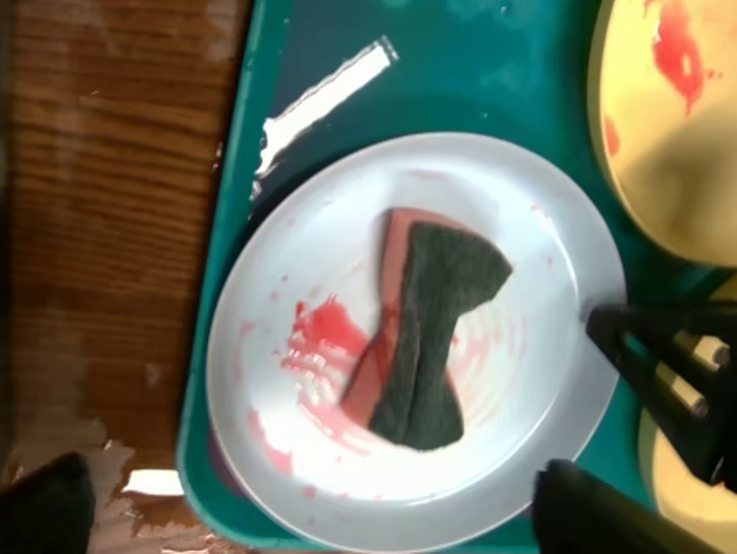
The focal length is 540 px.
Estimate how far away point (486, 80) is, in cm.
22.0
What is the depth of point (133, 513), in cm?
23.6
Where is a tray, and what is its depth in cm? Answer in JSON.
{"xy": [484, 75], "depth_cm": 21.9}
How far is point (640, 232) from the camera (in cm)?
25.4
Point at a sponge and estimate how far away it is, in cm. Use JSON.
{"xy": [443, 272], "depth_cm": 21.8}
